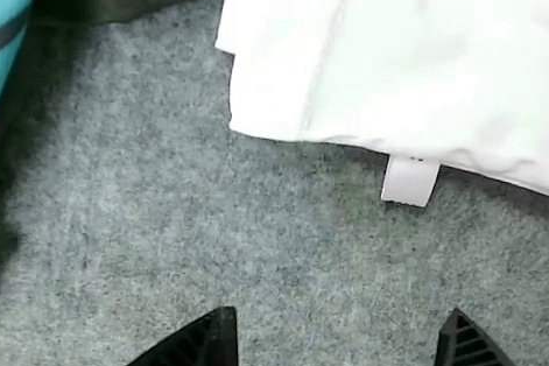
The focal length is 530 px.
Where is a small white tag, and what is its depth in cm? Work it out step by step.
Pixel: (409, 180)
Edges: (385, 177), (434, 185)
Size in pixels = sqrt((434 - 385)^2 + (185 - 177)^2) = 50 px
Real size ≈ 1.5 cm
Depth = focal length * real size / size in pixels = 530 * 1.5 / 50 = 15.9 cm
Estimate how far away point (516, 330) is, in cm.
18.6
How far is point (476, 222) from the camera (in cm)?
17.5
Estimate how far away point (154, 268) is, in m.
0.18
